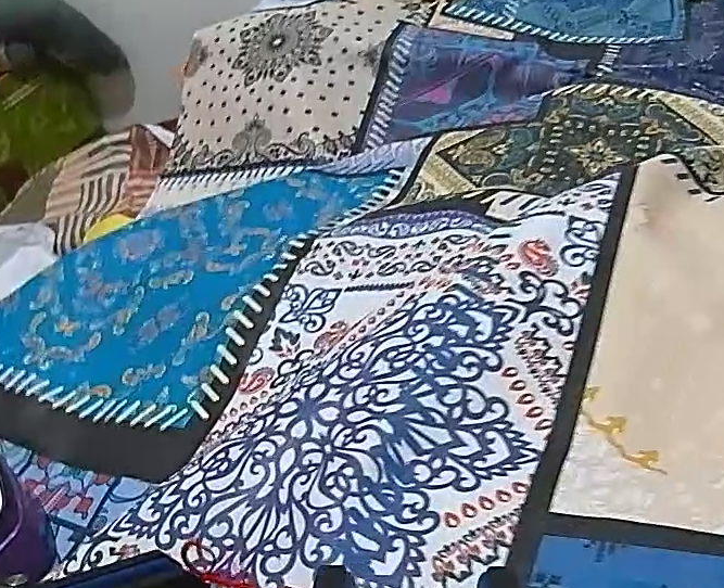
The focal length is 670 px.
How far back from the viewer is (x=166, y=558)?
0.551ft

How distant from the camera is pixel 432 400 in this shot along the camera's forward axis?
19.6cm

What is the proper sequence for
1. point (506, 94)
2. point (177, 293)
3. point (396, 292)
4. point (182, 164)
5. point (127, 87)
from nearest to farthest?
point (396, 292) → point (177, 293) → point (506, 94) → point (182, 164) → point (127, 87)

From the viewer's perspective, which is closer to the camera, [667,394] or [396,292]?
[667,394]

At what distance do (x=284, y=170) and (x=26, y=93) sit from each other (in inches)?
51.05

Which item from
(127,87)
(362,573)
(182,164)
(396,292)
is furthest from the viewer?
(127,87)

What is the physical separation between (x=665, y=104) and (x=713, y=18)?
0.267m

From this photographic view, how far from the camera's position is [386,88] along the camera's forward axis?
2.050ft

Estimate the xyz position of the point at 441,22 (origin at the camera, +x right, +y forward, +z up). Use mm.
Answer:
(77, 660, 288)

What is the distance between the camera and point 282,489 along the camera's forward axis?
0.606 feet

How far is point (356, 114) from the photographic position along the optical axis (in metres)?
0.610

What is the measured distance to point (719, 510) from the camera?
0.481ft

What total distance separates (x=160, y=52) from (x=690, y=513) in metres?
1.796

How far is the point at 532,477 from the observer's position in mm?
172

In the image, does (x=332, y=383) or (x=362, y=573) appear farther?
(x=332, y=383)

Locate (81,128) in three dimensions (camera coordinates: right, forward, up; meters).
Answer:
(-0.777, 1.735, 0.489)

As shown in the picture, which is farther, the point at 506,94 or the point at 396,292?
the point at 506,94

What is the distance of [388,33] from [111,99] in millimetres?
1414

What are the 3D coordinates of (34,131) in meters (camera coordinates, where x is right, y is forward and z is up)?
(-0.838, 1.559, 0.450)

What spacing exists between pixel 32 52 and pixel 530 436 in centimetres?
171.9

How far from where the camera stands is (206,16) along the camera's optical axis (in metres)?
1.571

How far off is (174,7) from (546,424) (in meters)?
1.677

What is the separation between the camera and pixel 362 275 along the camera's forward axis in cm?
32.5
